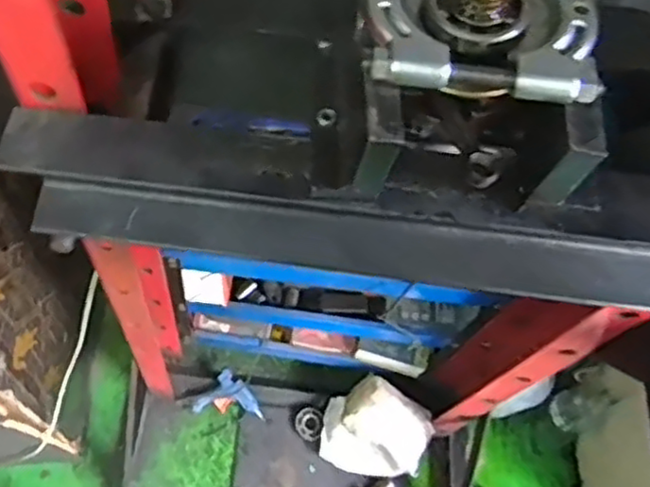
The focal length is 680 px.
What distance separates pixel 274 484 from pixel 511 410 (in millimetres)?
477

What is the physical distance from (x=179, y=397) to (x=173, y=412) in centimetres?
3.2

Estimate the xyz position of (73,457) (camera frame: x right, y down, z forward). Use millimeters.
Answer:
(-492, 411, 1324)

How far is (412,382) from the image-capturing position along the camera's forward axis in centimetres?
141.5

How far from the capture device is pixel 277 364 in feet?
4.789

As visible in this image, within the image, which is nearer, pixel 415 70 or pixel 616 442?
pixel 415 70

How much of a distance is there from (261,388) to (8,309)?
2.354 ft

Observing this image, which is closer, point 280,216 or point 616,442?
point 280,216

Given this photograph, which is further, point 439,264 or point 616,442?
point 616,442

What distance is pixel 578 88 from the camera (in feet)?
1.383

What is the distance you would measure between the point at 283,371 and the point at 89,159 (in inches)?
41.03

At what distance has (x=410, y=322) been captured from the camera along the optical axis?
1.217 metres

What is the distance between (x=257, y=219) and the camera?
58.2 centimetres

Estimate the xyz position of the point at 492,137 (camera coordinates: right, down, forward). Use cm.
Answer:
(11.4, -7.8, 51.0)

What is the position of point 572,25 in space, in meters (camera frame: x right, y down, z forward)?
(0.147, -0.136, 0.439)

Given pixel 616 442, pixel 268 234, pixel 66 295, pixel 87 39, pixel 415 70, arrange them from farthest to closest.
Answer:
pixel 616 442
pixel 66 295
pixel 268 234
pixel 87 39
pixel 415 70

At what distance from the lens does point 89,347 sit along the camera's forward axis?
4.668 ft

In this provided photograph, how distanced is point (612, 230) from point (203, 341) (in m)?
1.055

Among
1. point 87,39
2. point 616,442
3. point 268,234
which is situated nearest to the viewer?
point 87,39

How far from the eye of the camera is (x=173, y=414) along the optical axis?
1418mm

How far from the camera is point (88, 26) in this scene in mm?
519

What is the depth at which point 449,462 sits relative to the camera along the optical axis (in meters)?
1.480

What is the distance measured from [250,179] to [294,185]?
3.1cm
